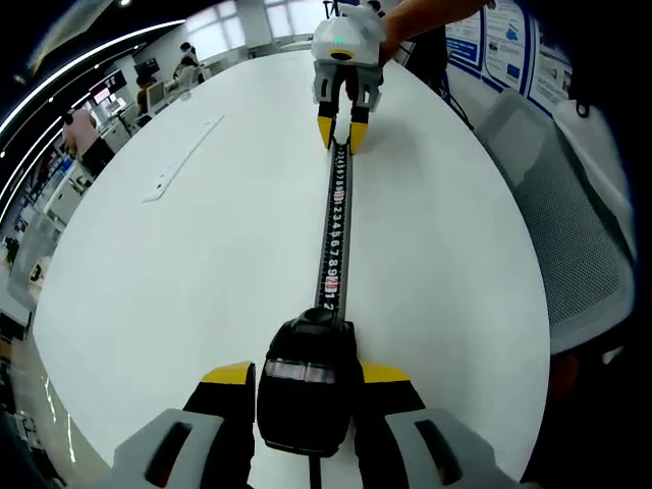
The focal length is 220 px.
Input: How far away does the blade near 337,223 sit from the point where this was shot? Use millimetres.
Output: approx. 206 millimetres
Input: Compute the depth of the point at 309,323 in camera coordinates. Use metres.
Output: approx. 0.096 metres
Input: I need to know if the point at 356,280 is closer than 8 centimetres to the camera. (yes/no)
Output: no
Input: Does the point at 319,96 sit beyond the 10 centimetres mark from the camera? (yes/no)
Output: yes
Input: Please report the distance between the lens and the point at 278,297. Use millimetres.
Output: approx. 187 millimetres
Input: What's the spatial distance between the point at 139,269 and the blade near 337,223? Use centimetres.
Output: approx. 26.2 centimetres
